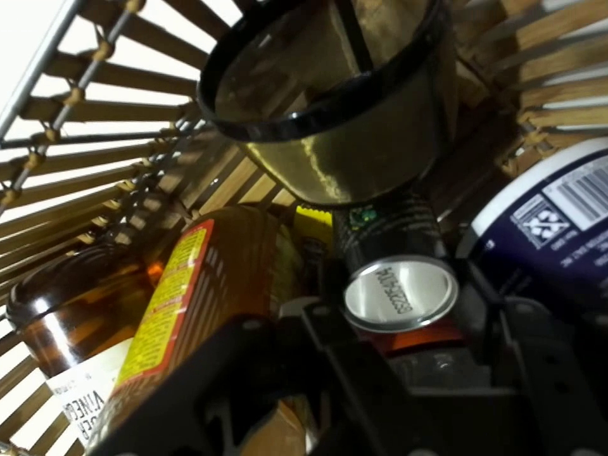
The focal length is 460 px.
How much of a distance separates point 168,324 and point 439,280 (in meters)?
0.101

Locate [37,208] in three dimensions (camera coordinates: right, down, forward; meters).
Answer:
(-0.112, -0.008, 0.198)

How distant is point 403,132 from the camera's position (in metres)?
0.140

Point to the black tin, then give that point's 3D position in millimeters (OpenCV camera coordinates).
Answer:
(401, 294), at (33, 23, 159)

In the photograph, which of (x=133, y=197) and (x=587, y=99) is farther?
(x=133, y=197)

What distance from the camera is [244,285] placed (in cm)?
19.5

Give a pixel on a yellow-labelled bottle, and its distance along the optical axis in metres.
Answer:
(216, 285), 0.192 metres

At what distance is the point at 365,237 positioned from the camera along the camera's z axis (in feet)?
0.527

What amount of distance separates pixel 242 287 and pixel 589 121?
0.511 ft

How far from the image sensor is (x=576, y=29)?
14.8 cm

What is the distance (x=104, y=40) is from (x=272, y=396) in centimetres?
11.1

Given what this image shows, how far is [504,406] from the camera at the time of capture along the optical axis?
3.58 inches

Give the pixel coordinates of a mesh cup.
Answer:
(342,158)

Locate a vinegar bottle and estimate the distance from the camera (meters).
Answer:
(88, 316), 0.220 meters

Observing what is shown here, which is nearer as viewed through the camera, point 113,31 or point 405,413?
point 405,413

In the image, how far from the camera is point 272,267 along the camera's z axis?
21.4 cm

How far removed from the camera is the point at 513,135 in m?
0.227

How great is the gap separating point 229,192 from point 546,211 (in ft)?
0.524

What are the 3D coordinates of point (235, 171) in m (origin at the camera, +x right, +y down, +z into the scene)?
(-0.037, -0.030, 0.253)

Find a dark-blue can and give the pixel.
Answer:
(602, 235)

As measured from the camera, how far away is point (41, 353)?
0.222m

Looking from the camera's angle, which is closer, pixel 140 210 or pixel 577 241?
pixel 577 241
